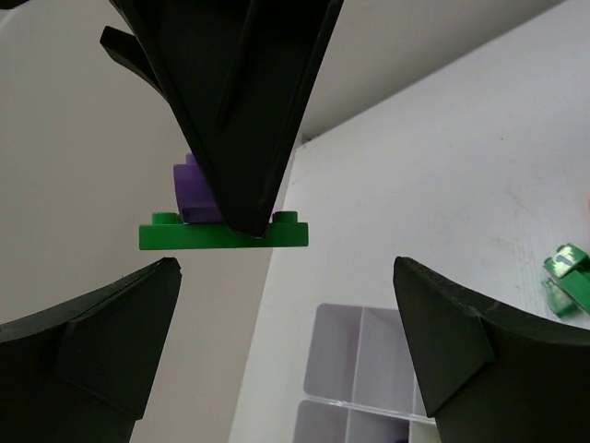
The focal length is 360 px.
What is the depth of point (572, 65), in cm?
44.9
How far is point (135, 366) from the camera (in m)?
0.112
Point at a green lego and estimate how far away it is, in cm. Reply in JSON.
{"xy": [167, 234], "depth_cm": 13.4}
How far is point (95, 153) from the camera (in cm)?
54.0
